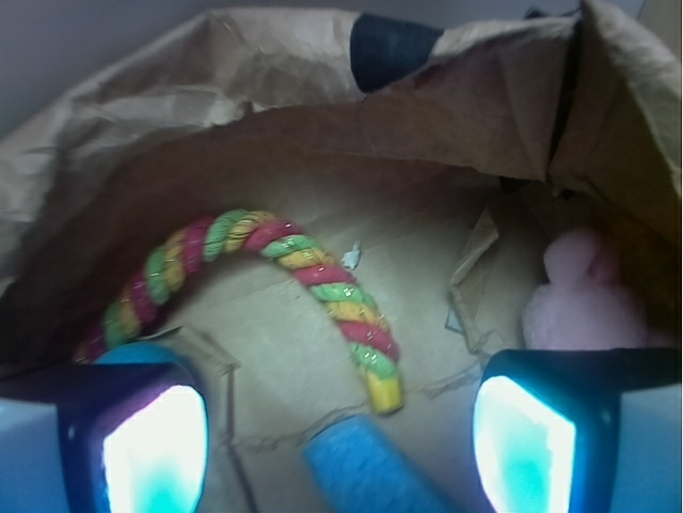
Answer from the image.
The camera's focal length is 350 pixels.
| the spot at pixel (396, 406) z-depth | 13 centimeters |
| the spot at pixel (323, 173) depth from viewpoint | 16 centimeters |
| distance camera to the spot at pixel (14, 179) | 8 centimeters |
| the spot at pixel (184, 310) distance to camera | 16 centimeters |
| farther from viewpoint the spot at pixel (392, 407) vs the spot at pixel (397, 45) | the spot at pixel (392, 407) |
| the spot at pixel (204, 217) depth | 15 centimeters |
